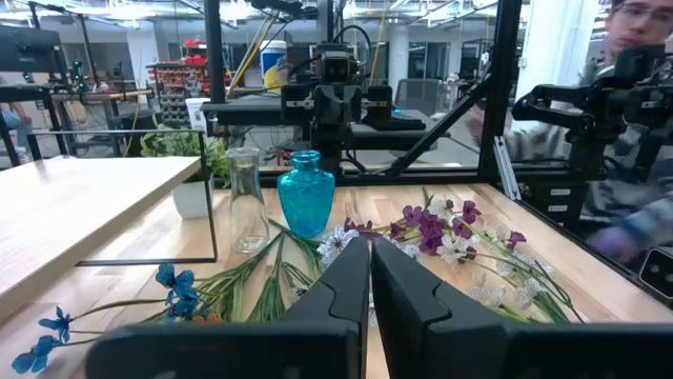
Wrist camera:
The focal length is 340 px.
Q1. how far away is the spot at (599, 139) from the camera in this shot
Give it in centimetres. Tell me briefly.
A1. From the lens, the spot at (599, 139) is about 80.6 centimetres away.

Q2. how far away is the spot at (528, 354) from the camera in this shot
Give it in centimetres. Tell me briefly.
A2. From the lens, the spot at (528, 354) is about 3.5 centimetres away.

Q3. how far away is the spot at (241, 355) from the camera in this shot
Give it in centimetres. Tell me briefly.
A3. From the lens, the spot at (241, 355) is about 3.5 centimetres away.

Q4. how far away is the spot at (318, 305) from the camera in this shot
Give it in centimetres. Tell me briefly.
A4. From the lens, the spot at (318, 305) is about 6.3 centimetres away.

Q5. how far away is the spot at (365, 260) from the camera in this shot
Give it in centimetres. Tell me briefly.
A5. From the lens, the spot at (365, 260) is about 8.6 centimetres away.

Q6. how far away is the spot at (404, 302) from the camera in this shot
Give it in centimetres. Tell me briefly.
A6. From the lens, the spot at (404, 302) is about 6.9 centimetres away.

